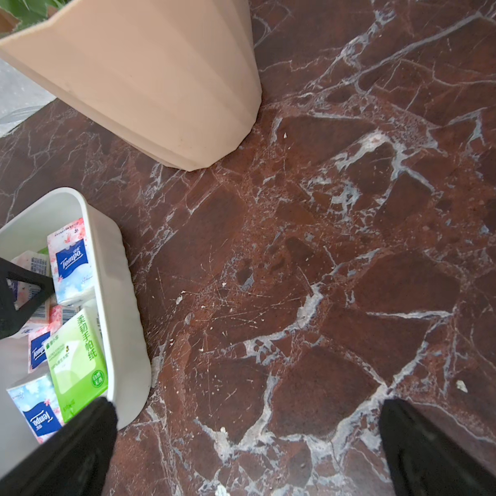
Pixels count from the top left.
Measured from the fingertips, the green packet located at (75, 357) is 8.3 inches away.
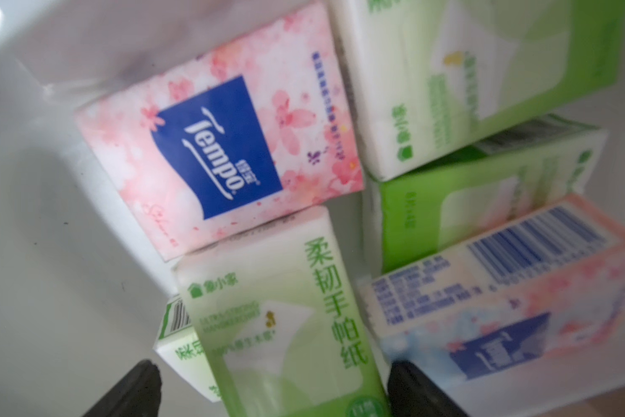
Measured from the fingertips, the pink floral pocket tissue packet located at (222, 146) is 2.8 inches away.
